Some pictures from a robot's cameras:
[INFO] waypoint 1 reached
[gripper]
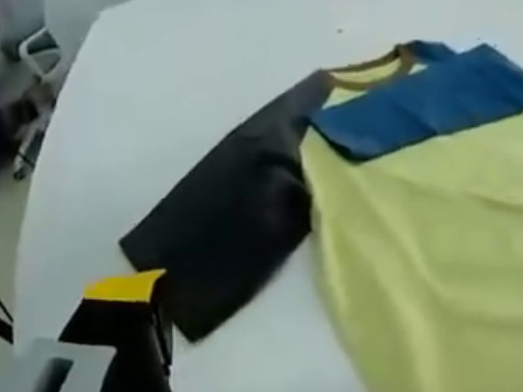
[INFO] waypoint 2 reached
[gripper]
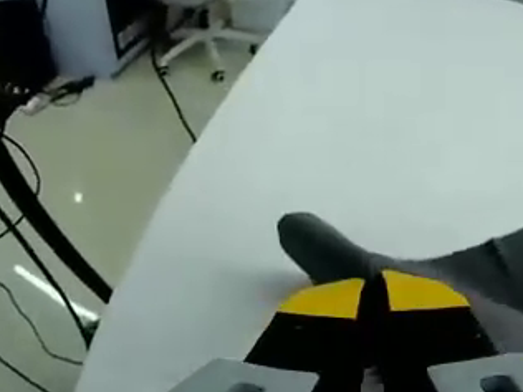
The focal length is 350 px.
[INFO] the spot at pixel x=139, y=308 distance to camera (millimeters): 227
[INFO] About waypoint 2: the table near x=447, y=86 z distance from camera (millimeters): 369
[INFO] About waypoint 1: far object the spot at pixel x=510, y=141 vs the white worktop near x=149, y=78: white worktop near x=149, y=78
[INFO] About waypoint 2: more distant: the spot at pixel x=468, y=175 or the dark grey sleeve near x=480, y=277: spot at pixel x=468, y=175
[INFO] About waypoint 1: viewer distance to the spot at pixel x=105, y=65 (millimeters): 564
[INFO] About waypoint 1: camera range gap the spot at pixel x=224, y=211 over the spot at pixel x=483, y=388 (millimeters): 128
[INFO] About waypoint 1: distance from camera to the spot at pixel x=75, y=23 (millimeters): 2138
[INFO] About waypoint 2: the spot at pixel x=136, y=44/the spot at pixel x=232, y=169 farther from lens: spot at pixel x=136, y=44
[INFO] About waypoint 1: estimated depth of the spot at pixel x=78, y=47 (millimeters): 2261
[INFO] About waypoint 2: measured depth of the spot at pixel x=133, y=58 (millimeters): 1851
